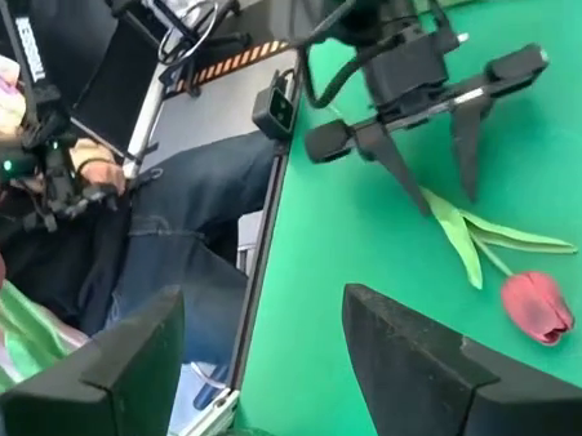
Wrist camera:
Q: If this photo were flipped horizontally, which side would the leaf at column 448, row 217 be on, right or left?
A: left
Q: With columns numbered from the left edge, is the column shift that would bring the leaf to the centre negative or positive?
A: negative
